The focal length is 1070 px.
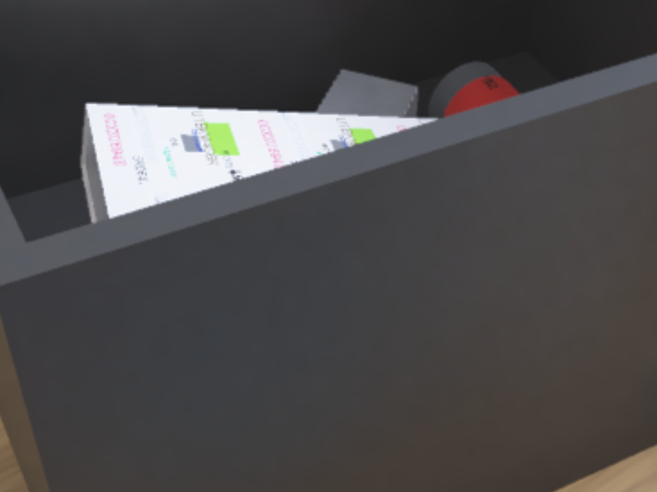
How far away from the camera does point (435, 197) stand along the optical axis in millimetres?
299

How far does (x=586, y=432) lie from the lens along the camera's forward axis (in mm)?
444

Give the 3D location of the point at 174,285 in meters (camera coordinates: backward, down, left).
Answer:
(-0.272, 0.010, 0.039)

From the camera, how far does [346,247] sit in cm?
29.5

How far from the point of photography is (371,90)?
2.014 ft

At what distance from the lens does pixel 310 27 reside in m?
0.617

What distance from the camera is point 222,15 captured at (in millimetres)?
584

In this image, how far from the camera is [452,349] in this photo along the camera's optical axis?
354 millimetres

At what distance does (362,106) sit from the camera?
1.977 feet

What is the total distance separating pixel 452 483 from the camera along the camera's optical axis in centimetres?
41.7
